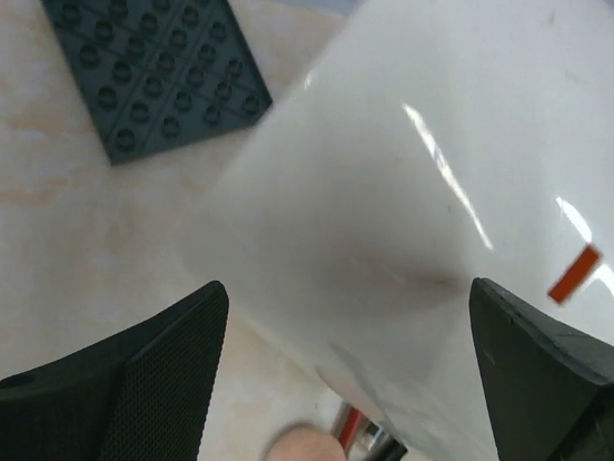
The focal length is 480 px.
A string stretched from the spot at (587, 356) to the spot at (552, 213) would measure 0.073 m.
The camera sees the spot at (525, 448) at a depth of 0.099 m.
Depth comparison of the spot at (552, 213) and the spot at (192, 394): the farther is the spot at (552, 213).
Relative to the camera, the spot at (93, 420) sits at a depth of 0.074 m.
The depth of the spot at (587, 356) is 0.082 m.
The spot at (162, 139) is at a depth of 0.356 m.
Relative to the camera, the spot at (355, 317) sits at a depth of 0.163 m.
